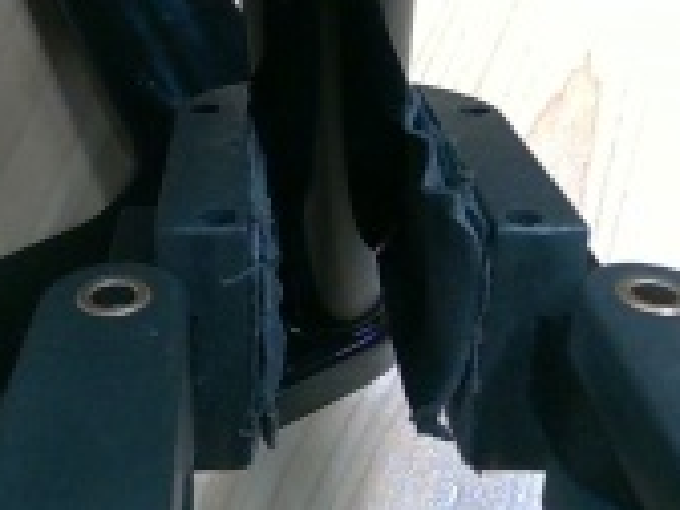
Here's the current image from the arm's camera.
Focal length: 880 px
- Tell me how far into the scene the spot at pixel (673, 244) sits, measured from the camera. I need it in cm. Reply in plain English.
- The camera is separated from the spot at pixel (673, 244) by 15cm.
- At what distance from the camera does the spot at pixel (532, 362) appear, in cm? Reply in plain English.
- Relative to the camera, the spot at pixel (532, 362) sits at a depth of 9cm.
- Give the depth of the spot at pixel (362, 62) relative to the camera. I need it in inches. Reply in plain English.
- Measured from the camera, the spot at pixel (362, 62) is 3in away.
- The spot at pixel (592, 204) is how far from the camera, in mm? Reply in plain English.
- The camera sees the spot at pixel (592, 204) at a depth of 151mm.
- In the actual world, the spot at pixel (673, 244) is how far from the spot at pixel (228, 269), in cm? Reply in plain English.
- Measured point to point, the spot at pixel (673, 244) and the spot at pixel (228, 269) are 9cm apart.
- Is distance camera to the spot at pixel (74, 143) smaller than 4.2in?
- No.
